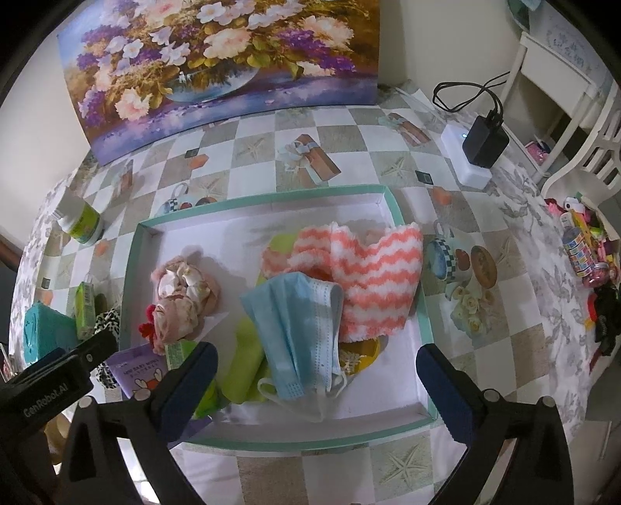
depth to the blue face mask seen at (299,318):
6 inches
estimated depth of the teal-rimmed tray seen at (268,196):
9 inches
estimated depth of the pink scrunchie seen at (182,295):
7 inches
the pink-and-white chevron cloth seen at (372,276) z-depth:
7 inches
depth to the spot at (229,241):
9 inches
